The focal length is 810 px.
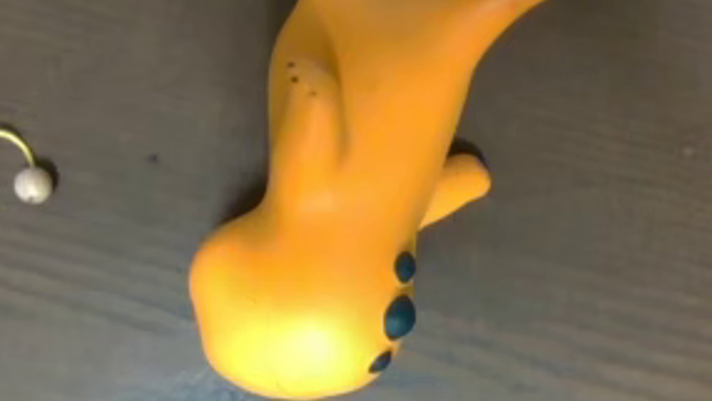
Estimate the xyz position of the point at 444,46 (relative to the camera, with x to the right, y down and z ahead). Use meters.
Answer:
(0.026, -0.044, 0.233)

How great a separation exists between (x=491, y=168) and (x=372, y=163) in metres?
0.081

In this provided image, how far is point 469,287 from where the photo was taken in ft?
0.960

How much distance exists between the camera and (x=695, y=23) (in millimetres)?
297

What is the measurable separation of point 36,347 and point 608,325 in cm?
20.5

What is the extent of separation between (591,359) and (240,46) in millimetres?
170

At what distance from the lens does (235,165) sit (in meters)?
0.292

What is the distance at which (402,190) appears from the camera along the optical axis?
0.232 meters

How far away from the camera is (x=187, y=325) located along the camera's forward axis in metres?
0.290

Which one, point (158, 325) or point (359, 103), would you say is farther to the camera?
point (158, 325)

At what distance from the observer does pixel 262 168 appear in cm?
29.2

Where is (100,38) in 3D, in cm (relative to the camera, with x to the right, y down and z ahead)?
(-8.6, -5.5, 29.2)

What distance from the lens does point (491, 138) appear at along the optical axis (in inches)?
11.59

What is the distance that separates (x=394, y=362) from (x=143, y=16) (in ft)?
0.490

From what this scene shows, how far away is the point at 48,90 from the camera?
0.291m

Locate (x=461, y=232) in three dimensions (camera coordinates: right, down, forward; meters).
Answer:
(0.039, 0.012, 0.293)

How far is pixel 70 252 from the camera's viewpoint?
11.40 inches

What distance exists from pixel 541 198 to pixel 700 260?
0.218 ft

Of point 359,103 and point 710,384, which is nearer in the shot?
point 359,103

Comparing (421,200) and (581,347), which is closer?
(421,200)

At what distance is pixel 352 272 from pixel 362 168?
0.029 m
